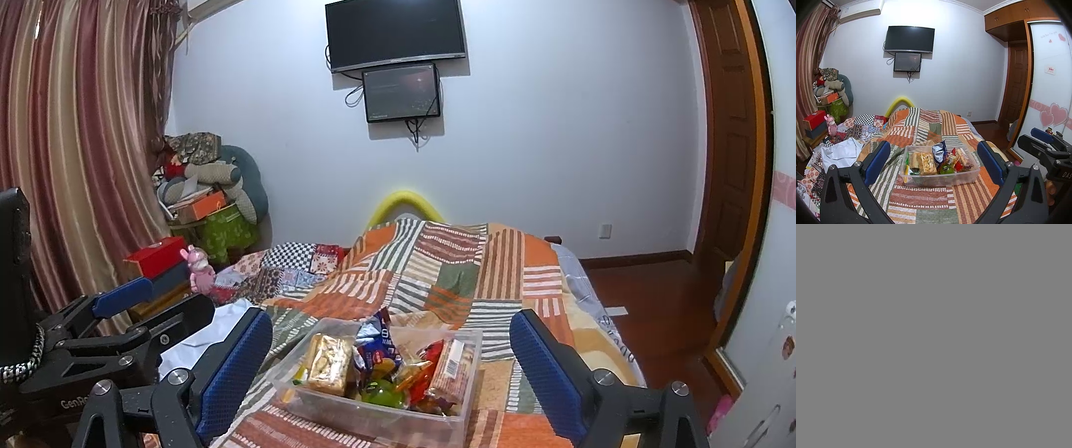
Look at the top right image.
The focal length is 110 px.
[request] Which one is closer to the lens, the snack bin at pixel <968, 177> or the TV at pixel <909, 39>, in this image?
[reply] the snack bin
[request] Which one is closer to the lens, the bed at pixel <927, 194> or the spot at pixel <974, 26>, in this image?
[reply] the bed at pixel <927, 194>
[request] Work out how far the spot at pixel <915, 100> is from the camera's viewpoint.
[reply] 1.676 metres
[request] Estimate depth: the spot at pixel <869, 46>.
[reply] 1.172 metres
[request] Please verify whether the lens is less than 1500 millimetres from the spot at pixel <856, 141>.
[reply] yes
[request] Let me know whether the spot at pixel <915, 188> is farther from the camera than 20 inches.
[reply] no
